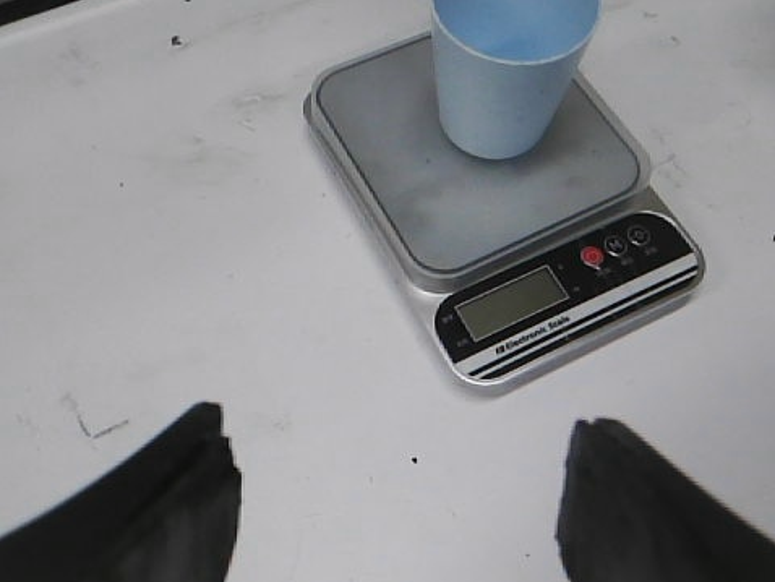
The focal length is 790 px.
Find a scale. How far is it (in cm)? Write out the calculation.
Location: (530, 256)
Opposite edges: (386, 252), (618, 122)
Apparent size = √((618 − 386)² + (252 − 122)²) = 266 px
True size ≈ 14.5 cm
Distance from the camera = focal length × true size ÷ apparent size = 790 × 14.5 ÷ 266 = 43.1 cm
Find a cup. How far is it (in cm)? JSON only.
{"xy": [516, 5], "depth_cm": 38.6}
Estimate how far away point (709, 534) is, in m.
0.08
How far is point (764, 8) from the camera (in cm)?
52.4
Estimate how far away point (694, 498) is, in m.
0.09
